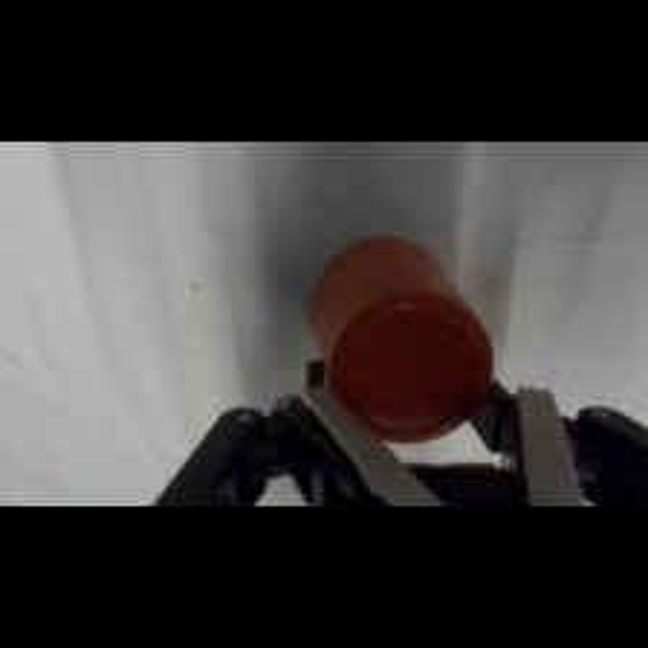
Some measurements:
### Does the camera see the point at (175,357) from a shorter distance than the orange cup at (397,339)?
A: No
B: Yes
A: No

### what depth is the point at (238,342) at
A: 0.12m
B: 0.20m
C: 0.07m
B: 0.20m

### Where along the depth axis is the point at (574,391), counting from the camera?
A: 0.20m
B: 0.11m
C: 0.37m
A: 0.20m

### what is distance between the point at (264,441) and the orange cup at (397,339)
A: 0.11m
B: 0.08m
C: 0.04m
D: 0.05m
D: 0.05m

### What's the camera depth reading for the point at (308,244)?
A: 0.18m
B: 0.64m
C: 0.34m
A: 0.18m

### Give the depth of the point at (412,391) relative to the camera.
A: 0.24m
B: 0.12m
B: 0.12m

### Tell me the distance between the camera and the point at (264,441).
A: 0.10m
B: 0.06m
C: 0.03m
A: 0.10m

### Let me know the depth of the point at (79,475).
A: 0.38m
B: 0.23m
B: 0.23m

